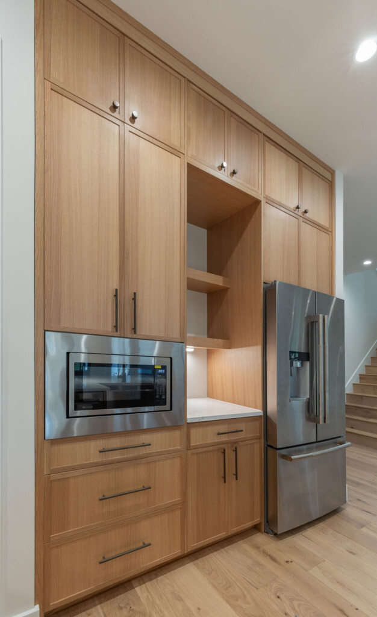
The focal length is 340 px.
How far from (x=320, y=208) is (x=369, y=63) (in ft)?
3.68

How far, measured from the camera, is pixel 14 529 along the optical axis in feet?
4.34

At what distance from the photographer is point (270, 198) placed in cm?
248

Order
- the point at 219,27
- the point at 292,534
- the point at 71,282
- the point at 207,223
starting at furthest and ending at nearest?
the point at 207,223 → the point at 292,534 → the point at 219,27 → the point at 71,282

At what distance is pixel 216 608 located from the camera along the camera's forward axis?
1.57 meters

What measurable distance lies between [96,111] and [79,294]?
2.96ft

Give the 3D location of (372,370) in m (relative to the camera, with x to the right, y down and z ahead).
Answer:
(3.45, 1.17, 6.29)

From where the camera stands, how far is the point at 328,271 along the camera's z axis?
119 inches

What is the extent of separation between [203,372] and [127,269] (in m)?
1.32

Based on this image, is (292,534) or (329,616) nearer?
(329,616)

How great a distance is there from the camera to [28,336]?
1.40 meters

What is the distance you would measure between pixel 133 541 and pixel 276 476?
0.99 m

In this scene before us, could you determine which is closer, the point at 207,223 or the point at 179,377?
the point at 179,377

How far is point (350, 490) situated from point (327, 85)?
3.25m

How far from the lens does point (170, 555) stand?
70.2 inches

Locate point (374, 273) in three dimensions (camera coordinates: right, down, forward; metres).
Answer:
(3.96, -0.75, 7.16)

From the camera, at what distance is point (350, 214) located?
414cm

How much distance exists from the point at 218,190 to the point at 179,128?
1.60 feet

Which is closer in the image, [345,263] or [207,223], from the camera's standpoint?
[207,223]

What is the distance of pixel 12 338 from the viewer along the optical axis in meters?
1.36

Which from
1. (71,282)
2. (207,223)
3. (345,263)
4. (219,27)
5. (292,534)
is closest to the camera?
(71,282)

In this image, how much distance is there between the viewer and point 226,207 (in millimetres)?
2533

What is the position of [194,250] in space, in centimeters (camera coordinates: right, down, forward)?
(5, -49, 281)
